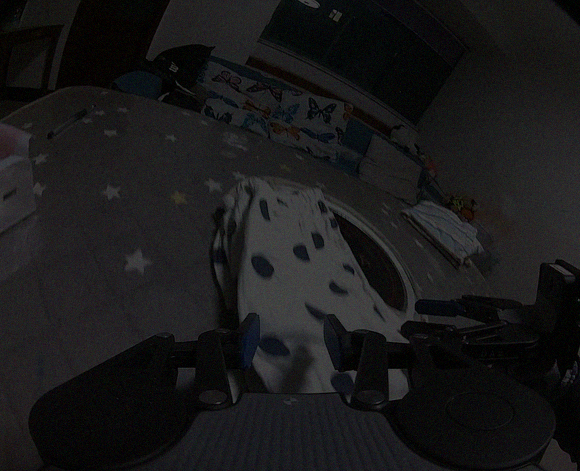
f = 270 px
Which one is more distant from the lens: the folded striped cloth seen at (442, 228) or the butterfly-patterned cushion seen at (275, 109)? the butterfly-patterned cushion
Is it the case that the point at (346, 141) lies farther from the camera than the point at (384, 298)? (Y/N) Y
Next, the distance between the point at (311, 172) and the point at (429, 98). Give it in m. approximately 3.23m
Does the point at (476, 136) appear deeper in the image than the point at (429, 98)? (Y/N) N
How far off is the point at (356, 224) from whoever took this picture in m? approximately 0.46m
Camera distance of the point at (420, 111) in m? approximately 2.77m
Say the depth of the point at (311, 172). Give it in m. approximately 0.54m
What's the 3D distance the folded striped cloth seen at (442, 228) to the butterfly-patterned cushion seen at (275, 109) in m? approximately 1.56m
